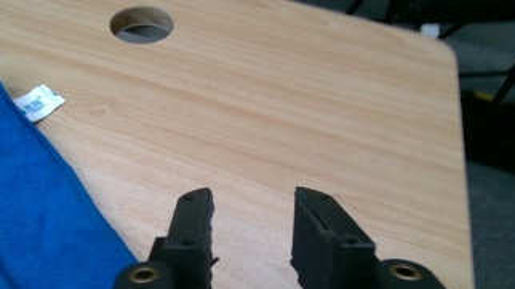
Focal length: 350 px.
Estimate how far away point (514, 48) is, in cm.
134.2
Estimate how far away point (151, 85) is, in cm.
24.1
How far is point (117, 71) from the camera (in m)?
0.25
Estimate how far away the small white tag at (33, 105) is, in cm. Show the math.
Physical size ≈ 2.5 cm
Edge pixels: (22, 113), (54, 91)
Size in the image = √((54 − 22)² + (113 − 91)²) = 39 px
Distance from the camera = focal length × physical size / size in the image = 350 × 2.5 / 39 = 22.4 cm
